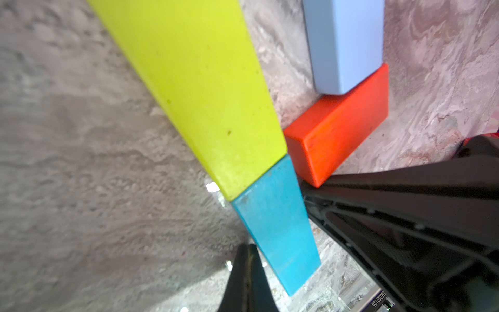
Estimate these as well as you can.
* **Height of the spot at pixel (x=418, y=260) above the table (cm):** 5.1
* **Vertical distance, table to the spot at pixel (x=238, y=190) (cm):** 1.5
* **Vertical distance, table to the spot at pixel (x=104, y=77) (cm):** 0.0
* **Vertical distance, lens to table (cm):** 6.3
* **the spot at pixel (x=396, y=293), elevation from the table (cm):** 5.0
